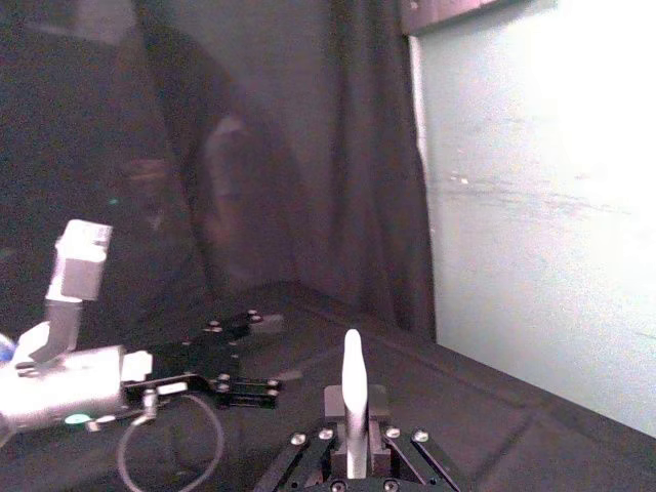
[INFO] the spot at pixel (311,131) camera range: 766 mm
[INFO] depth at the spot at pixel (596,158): 600 mm
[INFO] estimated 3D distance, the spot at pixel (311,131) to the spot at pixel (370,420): 691 mm
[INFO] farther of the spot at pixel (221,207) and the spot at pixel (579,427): the spot at pixel (221,207)
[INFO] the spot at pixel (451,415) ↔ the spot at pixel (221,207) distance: 517 mm
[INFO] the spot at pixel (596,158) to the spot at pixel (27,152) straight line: 847 mm
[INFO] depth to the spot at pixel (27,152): 592 mm
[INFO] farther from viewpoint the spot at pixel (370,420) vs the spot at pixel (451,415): the spot at pixel (451,415)
